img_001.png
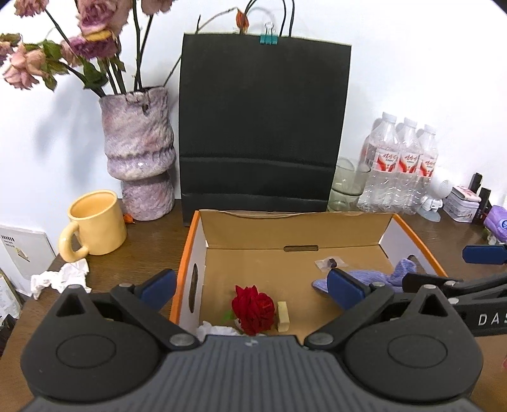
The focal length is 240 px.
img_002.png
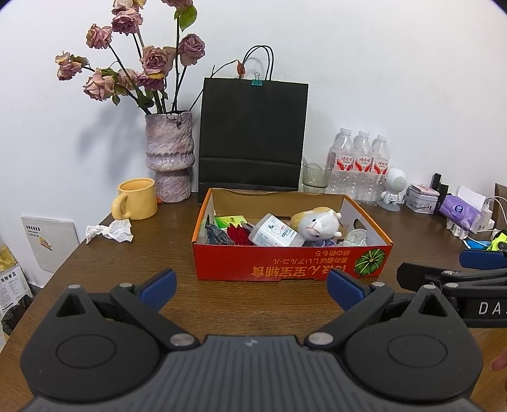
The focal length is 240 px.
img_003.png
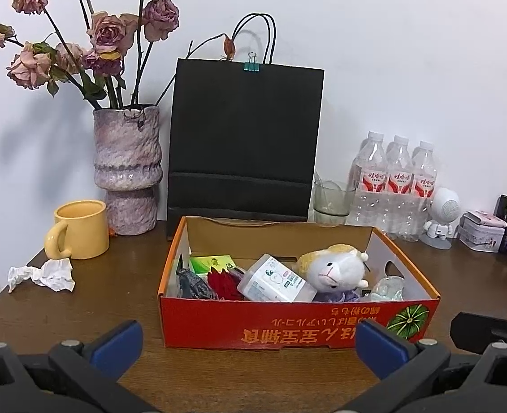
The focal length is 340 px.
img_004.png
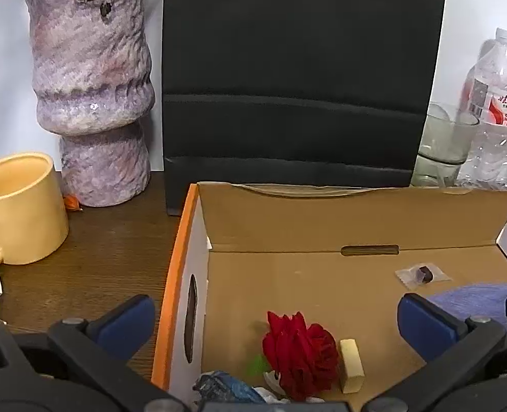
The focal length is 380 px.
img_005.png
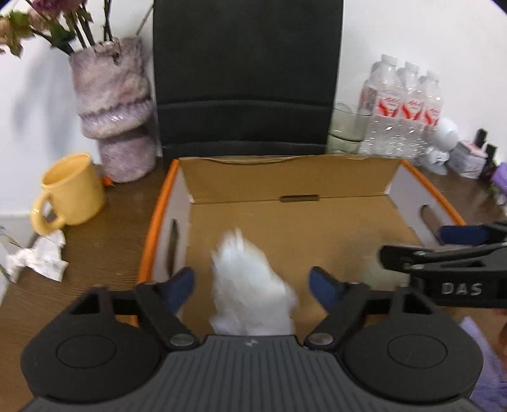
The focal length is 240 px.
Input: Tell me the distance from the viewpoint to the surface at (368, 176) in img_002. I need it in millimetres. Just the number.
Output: 656
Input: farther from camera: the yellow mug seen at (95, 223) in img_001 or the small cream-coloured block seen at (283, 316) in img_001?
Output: yellow mug
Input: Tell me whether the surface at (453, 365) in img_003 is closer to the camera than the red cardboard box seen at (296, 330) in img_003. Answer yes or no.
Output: Yes.
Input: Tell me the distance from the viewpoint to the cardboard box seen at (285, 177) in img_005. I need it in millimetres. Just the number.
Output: 312
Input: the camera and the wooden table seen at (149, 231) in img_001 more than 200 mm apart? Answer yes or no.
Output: Yes.
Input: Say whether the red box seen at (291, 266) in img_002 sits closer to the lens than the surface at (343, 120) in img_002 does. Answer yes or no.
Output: Yes.
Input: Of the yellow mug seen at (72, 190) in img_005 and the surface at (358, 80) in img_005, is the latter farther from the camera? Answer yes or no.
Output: Yes.
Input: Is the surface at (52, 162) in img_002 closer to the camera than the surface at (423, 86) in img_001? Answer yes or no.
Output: No.
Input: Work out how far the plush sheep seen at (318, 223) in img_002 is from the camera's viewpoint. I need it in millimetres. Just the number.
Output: 388
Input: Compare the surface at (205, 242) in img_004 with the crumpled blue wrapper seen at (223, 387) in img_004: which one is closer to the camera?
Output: crumpled blue wrapper seen at (223, 387) in img_004
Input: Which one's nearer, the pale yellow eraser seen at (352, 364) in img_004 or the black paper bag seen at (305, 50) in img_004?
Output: pale yellow eraser
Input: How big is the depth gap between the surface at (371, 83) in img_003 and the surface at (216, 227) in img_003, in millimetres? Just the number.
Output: 104
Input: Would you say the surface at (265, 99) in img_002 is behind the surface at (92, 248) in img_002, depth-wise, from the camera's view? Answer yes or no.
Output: Yes.
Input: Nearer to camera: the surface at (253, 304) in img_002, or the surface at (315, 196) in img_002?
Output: surface at (253, 304) in img_002
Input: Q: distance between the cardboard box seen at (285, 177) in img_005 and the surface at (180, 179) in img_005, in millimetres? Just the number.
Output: 137
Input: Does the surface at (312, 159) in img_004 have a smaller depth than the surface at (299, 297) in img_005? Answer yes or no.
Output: No.
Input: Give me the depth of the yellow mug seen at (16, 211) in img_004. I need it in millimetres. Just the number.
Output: 296
